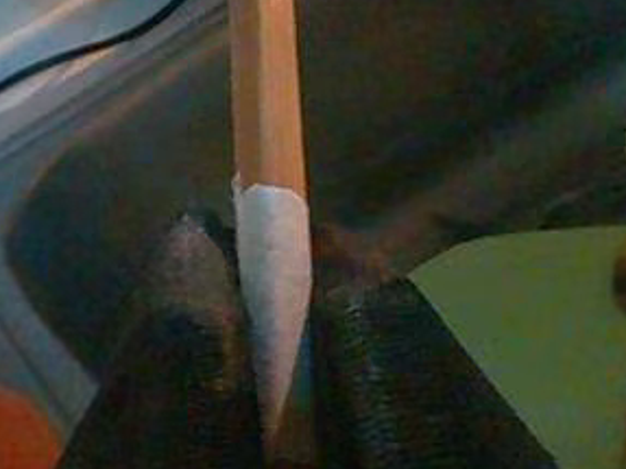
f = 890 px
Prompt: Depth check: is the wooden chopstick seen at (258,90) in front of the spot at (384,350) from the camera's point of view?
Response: No

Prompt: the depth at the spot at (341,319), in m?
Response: 0.074

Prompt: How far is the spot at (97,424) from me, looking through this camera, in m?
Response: 0.066

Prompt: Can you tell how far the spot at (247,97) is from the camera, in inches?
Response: 3.6

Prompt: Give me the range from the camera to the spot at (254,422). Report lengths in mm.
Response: 68

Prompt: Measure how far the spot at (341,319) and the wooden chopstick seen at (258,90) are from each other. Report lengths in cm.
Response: 3.0

